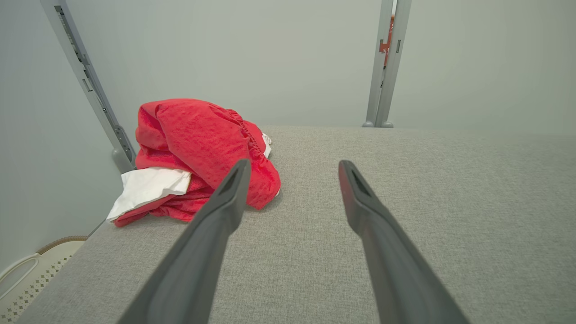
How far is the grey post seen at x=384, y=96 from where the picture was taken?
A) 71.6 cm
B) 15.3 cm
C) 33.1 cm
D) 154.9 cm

A)

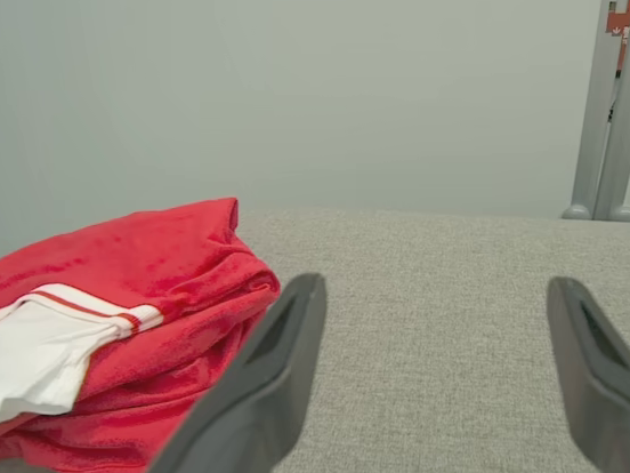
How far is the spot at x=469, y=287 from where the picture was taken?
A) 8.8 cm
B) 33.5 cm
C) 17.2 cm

B)

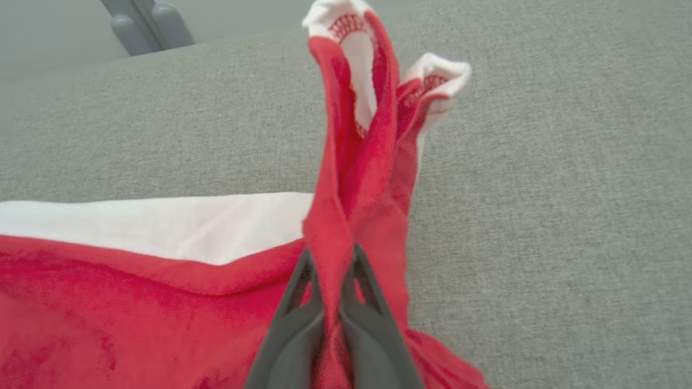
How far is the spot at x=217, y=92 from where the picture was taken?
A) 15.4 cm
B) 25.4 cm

B)

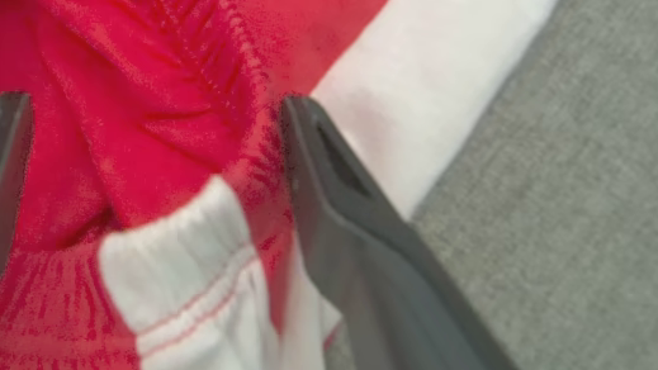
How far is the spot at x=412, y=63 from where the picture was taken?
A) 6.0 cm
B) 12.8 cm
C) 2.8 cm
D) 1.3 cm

B)

